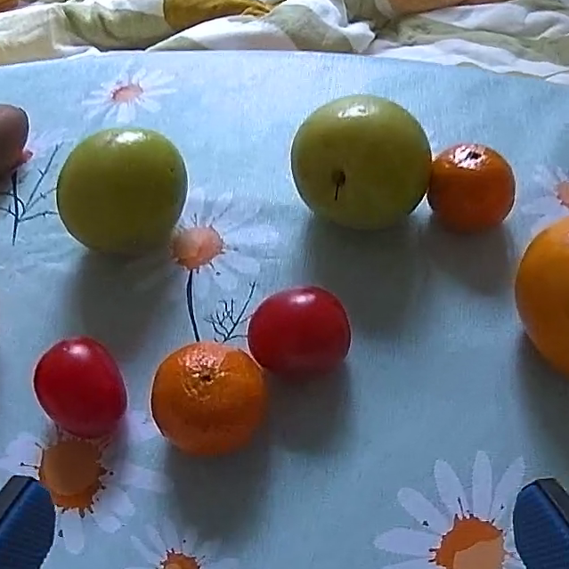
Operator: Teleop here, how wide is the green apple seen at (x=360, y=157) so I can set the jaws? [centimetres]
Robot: 5.1 centimetres.
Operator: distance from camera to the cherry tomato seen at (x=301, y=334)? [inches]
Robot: 6.6 inches.
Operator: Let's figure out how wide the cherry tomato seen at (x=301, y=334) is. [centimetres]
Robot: 3.2 centimetres.
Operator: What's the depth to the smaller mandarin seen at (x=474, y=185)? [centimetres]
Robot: 19.4 centimetres.
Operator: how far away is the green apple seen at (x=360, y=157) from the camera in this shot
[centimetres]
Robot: 18.5 centimetres.
